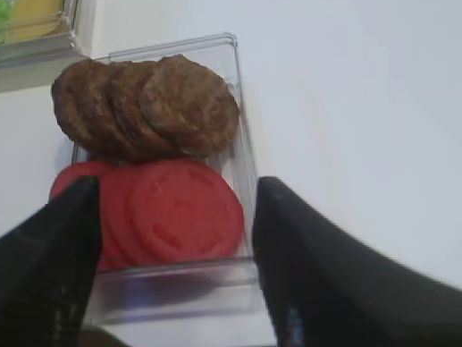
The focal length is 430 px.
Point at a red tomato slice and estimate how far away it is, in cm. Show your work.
Location: (185, 208)
Opposite edges: (132, 215), (240, 205)
Size in pixels = √((240 − 132)² + (215 − 205)²) = 108 px
Actual size ≈ 7.8 cm
Distance from the camera = focal length × actual size / size in pixels = 430 × 7.8 / 108 = 31.1 cm
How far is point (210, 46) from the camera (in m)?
0.373
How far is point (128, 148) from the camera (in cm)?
32.3
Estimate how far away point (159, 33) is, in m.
0.464
